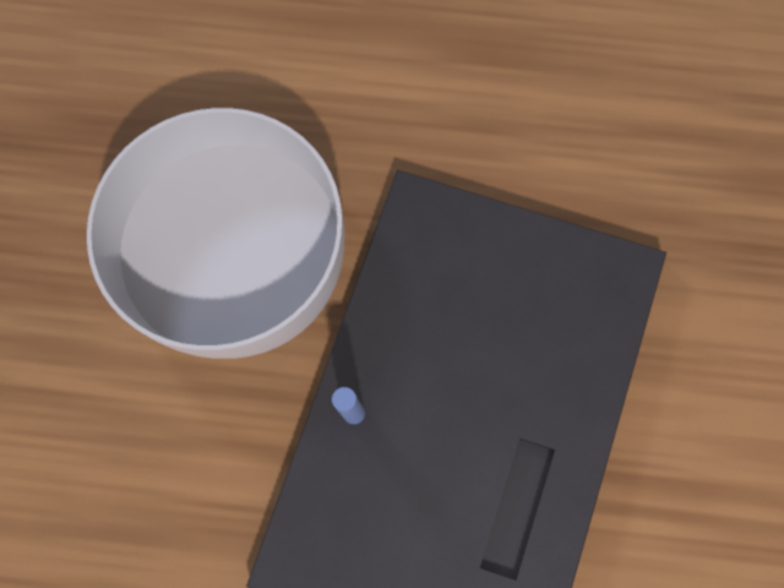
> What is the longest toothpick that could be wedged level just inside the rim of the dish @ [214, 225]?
0.07 metres.
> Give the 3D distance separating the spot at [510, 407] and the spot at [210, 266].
0.10 metres.
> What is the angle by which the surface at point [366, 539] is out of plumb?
90°.
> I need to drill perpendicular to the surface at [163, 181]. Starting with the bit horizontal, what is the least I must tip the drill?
89°.
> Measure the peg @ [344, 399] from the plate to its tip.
0.03 metres.
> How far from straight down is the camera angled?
15°.
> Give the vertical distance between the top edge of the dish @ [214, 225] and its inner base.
0.02 metres.
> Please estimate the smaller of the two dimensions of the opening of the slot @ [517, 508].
0.01 metres.
